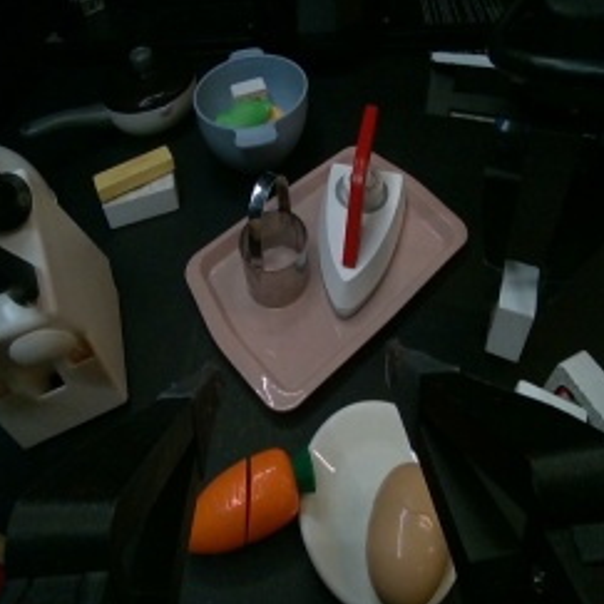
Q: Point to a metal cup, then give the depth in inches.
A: (277, 252), 13.7 in
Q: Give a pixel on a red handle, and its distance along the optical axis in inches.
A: (354, 227), 12.0 in
